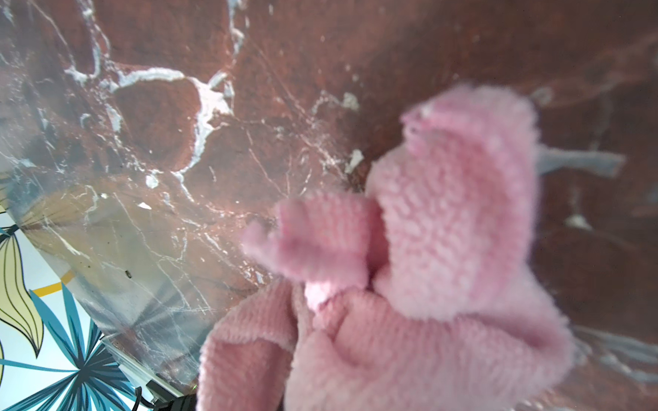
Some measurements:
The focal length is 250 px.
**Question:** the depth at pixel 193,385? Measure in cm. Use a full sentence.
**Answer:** From the look of it, pixel 193,385 is 32.1 cm from the camera.

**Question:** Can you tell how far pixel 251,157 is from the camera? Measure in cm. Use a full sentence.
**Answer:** Pixel 251,157 is at a depth of 9.1 cm.

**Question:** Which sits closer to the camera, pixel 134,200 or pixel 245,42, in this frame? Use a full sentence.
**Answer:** Checking pixel 134,200 against pixel 245,42, the one with less depth is pixel 245,42.

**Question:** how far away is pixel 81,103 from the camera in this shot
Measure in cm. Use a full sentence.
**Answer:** The scene depth at pixel 81,103 is 13.2 cm.

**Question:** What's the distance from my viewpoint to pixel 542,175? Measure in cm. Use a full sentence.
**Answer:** In camera coordinates, pixel 542,175 has a depth of 5.3 cm.

